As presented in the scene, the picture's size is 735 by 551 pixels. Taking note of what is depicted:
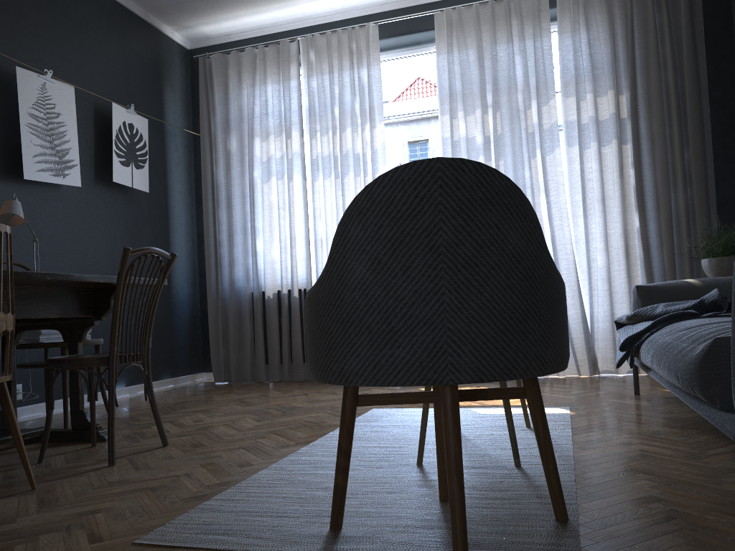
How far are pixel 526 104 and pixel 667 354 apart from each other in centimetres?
293

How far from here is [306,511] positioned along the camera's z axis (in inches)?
65.1

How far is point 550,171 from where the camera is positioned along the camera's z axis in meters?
4.51

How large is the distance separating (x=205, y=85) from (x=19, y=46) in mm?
1725

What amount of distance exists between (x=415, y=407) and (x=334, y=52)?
3.06 metres

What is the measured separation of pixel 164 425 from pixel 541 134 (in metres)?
3.17

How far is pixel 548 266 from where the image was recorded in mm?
1390

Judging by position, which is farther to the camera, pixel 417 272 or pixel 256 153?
pixel 256 153

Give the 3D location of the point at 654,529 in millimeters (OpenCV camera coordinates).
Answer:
(633, 538, 1401)

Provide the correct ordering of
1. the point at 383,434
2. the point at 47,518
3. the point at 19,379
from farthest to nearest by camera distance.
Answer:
1. the point at 19,379
2. the point at 383,434
3. the point at 47,518

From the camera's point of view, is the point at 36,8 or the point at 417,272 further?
the point at 36,8

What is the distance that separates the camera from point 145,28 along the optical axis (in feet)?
16.7

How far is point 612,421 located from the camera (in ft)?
8.84

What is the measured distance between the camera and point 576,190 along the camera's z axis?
4498 mm

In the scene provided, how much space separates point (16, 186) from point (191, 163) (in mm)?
1969

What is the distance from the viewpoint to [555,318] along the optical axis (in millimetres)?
1410

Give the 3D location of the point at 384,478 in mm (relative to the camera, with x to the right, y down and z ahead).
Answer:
(52, 590, 1949)

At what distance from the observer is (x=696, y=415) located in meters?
2.74

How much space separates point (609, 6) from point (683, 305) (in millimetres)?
2682

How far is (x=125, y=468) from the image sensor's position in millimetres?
2296

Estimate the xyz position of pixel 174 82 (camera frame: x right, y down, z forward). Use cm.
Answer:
(-165, -173, 542)

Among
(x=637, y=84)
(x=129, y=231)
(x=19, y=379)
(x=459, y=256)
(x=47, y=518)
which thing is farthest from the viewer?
(x=129, y=231)
